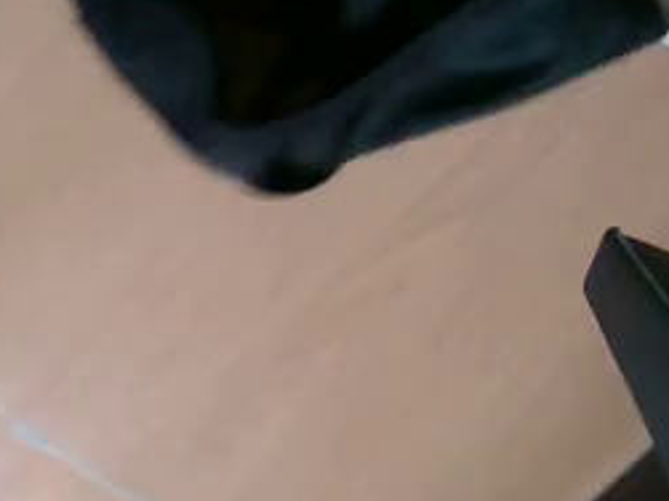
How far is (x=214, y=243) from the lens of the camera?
60.7cm

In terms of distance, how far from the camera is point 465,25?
25.9cm

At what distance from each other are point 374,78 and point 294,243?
35.0cm

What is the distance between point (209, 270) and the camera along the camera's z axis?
24.10 inches

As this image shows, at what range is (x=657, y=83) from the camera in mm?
652

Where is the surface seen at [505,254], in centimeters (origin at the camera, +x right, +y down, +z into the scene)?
(12.2, 0.4, 66.3)

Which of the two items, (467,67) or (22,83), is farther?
(22,83)

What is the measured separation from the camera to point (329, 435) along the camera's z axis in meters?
0.68

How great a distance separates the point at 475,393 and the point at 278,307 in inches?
6.91

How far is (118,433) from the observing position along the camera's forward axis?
0.63 metres

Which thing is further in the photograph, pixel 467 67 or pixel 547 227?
pixel 547 227

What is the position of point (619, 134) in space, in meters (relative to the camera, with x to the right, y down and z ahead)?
(0.198, -0.081, 0.657)

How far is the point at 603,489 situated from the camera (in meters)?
0.75

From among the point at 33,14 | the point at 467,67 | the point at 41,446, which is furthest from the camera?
the point at 41,446

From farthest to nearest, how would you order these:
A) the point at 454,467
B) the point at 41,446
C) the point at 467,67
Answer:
the point at 454,467
the point at 41,446
the point at 467,67

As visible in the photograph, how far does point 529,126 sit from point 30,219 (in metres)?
0.35

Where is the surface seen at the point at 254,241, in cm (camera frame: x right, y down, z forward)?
(-5.8, -0.6, 61.4)

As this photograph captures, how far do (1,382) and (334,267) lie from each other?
0.832 feet

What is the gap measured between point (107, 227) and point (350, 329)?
193mm

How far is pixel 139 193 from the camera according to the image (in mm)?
584

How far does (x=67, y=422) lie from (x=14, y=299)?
0.10 meters

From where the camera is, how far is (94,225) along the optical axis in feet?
1.91
